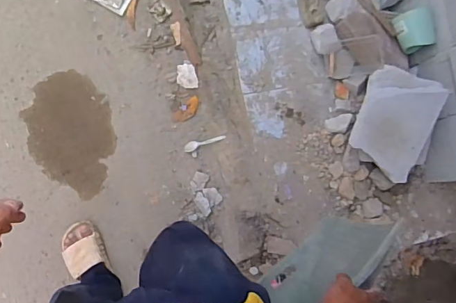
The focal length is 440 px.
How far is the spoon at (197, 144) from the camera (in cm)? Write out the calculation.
Edge pixels: (184, 152), (225, 135)
Actual size across the view ≈ 14.6 cm
Apparent size = sqrt((225 - 184)^2 + (152 - 135)^2) = 44 px
Depth = focal length * actual size / apparent size = 440 * 14.6 / 44 = 146.0 cm
